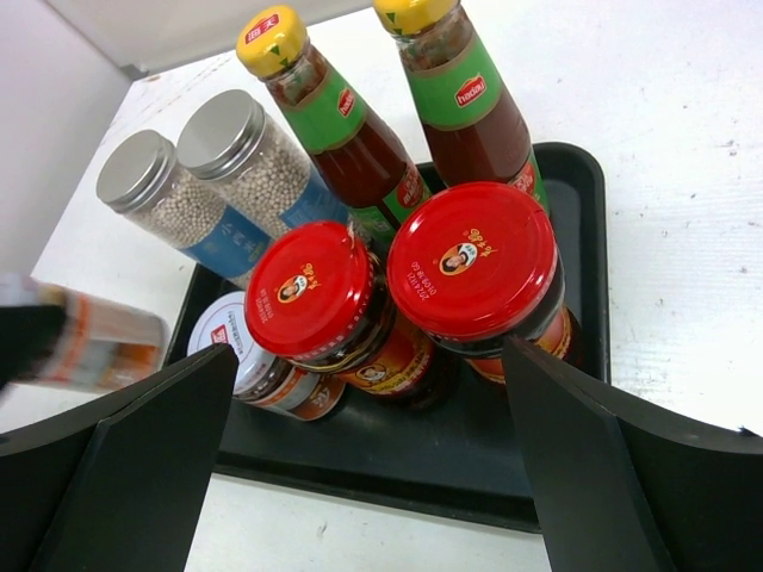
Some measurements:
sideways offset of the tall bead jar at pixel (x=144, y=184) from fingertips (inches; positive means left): 5.5
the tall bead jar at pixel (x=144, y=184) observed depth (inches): 11.2
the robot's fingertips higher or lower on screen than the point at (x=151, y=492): higher
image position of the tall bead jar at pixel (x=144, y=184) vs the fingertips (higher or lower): higher
